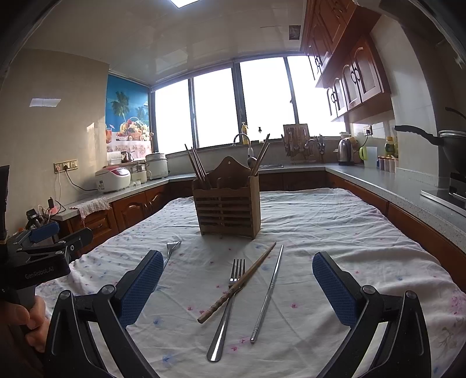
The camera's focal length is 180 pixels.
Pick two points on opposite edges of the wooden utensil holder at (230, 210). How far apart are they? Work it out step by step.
Physical size: about 18.9 cm
Edge pixels: (224, 158), (228, 234)
Size in the image = sqrt((228 - 224)^2 + (234 - 158)^2) = 76 px
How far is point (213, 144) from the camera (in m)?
2.244
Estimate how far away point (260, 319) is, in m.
0.175
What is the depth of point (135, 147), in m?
2.019
